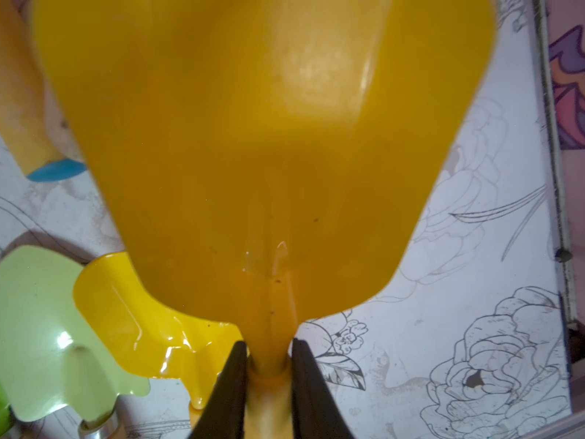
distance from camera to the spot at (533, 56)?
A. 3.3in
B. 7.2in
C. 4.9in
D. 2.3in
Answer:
C
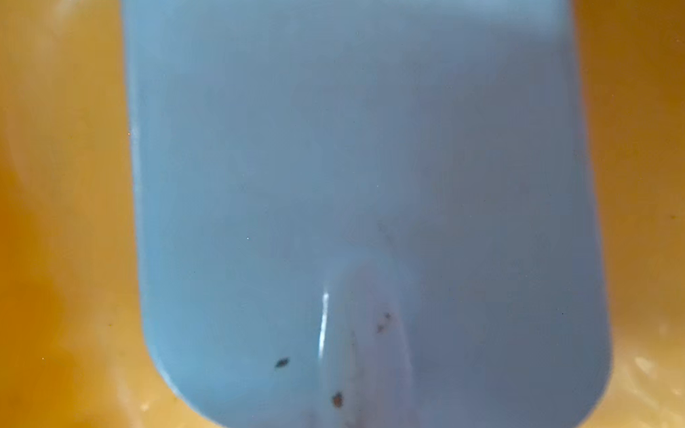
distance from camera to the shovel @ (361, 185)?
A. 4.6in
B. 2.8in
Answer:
B
